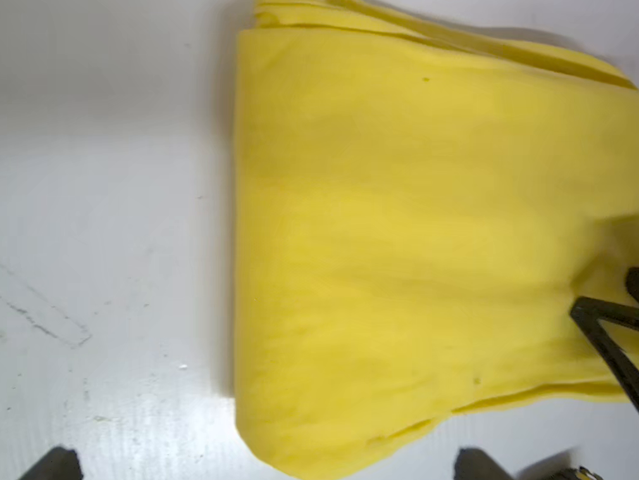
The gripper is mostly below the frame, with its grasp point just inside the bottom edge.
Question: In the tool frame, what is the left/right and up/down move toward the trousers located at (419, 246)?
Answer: right: 91 millimeters; down: 31 millimeters

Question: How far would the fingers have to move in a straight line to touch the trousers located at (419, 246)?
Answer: 183 millimeters

